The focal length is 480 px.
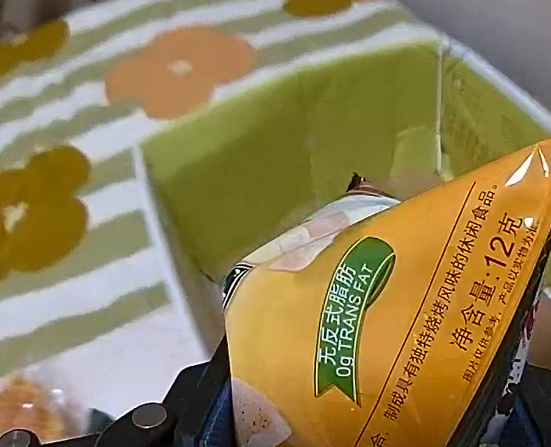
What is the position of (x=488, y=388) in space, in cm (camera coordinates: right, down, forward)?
(3.2, 2.6, 6.7)

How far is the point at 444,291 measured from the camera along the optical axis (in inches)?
2.80

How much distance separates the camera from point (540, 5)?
0.751 m

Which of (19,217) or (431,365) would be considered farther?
(19,217)

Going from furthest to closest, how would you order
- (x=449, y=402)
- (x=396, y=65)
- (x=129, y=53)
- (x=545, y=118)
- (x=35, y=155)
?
1. (x=129, y=53)
2. (x=35, y=155)
3. (x=396, y=65)
4. (x=545, y=118)
5. (x=449, y=402)

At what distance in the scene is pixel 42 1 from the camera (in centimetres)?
103.6

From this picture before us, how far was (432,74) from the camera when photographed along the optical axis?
13.84 inches

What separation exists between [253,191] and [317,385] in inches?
10.47

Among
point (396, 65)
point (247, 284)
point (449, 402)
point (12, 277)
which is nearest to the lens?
point (449, 402)

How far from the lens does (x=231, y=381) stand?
0.092 meters

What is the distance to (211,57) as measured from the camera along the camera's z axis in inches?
34.42

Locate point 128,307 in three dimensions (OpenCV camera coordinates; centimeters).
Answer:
(-18.2, 10.2, 56.3)

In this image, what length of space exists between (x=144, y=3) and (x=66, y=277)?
698 millimetres

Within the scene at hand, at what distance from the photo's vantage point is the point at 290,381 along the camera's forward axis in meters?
0.084

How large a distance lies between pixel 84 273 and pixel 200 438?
57.8 cm

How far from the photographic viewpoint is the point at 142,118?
78.8 cm

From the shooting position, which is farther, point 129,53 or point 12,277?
point 129,53

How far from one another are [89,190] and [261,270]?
2.178 ft

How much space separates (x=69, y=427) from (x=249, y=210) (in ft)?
0.661

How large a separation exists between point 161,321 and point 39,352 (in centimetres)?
27.9

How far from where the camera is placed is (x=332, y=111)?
0.345 m

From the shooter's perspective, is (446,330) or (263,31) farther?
(263,31)

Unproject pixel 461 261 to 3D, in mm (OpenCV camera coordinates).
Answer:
(29, 6, 70)
